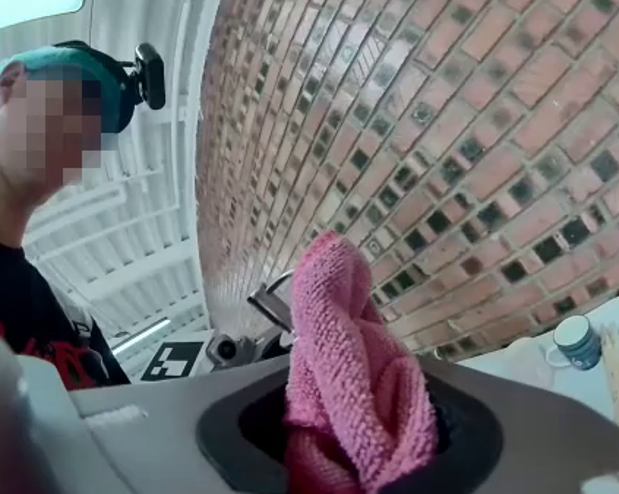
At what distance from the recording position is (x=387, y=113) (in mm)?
421

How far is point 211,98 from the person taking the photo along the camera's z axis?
100.4cm

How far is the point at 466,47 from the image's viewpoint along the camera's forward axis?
248 millimetres

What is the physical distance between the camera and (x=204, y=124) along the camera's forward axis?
1167mm

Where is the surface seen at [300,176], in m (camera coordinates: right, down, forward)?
(-0.032, -0.229, 0.708)

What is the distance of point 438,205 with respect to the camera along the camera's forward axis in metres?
0.415

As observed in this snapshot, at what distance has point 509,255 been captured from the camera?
1.085 ft

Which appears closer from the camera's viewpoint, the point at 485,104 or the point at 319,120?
the point at 485,104

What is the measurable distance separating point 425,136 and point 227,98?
2.972ft

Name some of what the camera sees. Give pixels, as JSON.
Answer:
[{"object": "pink cloth", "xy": [347, 329]}]

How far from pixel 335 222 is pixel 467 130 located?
435mm

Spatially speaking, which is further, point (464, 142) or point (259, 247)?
point (259, 247)

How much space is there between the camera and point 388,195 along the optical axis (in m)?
0.499

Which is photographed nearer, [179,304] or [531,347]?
[531,347]

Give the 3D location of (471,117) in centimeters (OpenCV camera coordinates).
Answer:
(28.6, -24.1, 29.9)

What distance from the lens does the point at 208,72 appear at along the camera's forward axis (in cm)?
94.9

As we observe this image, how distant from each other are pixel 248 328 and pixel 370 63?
218.9 centimetres

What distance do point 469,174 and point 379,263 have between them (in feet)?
1.103
